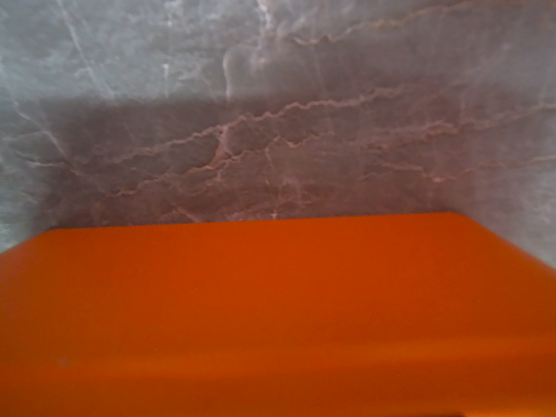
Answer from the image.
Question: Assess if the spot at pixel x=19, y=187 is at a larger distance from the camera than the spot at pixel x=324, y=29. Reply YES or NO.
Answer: YES

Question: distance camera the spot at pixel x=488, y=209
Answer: 8.3 cm

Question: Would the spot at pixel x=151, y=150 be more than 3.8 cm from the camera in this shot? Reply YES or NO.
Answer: YES

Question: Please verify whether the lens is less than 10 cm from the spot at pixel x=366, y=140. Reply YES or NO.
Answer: YES

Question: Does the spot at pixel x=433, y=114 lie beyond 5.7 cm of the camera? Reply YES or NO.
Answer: YES

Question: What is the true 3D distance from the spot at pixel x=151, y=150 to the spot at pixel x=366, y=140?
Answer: 7.2 cm

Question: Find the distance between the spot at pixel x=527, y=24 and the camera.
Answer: 6.3 cm

